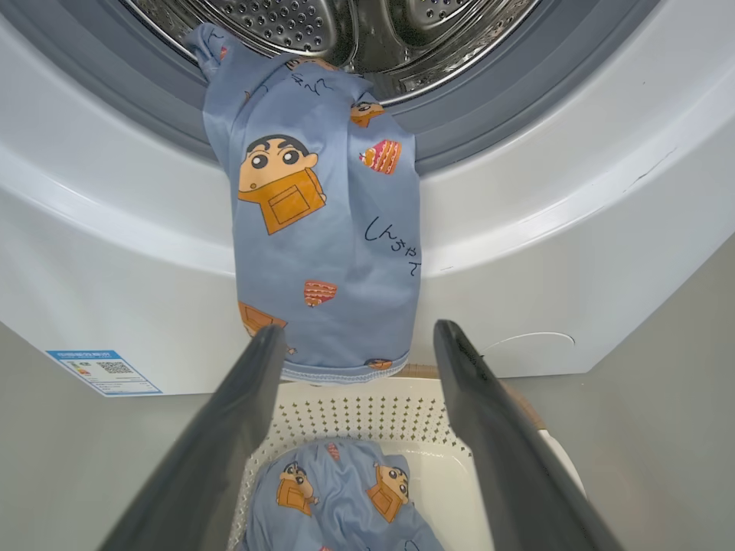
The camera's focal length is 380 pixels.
Input: What's the z-distance of point (652, 207) from the camera, in cm? Return JSON.
Output: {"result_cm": 23.7}
Input: quick q: point (50, 310) farther from cam than the grey seal at pixel (494, 115)? Return JSON.
Output: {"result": true}
Input: Is point (156, 220) or is point (255, 164) the farther one from the camera? Return JSON.
Output: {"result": "point (156, 220)"}
Input: Give me the depth of point (368, 503). Give it in cm. Return JSON.
Output: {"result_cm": 34.3}
Input: From the camera, how far is point (9, 309), in cm? Return JSON.
Output: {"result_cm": 27.9}
Input: distance from the grey seal at pixel (494, 115) to point (156, 220), in cm? Return JSON.
Output: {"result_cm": 21.4}
Input: Tell me the distance between point (9, 309) and point (37, 161). Give it in cm. Return JSON.
Output: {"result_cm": 14.8}
